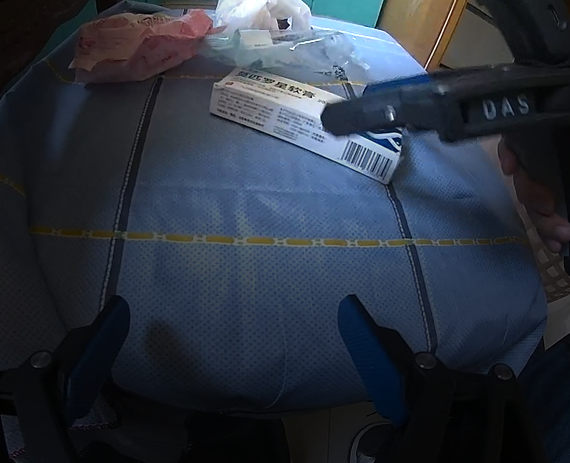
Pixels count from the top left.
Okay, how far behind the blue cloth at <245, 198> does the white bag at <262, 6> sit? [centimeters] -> The white bag at <262, 6> is 6.2 centimetres farther back.
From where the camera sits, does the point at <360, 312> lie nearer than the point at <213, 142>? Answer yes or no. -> Yes
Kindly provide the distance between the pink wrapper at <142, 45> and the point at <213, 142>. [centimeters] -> 9.1 centimetres
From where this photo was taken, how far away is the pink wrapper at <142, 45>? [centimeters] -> Depth: 16.5 centimetres.
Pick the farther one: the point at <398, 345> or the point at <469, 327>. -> My answer is the point at <469, 327>.
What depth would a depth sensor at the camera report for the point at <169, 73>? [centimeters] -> About 22.3 centimetres from the camera.
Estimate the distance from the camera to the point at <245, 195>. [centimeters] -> It's about 16.9 centimetres away.
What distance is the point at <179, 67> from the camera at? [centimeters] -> The depth is 22.9 centimetres.
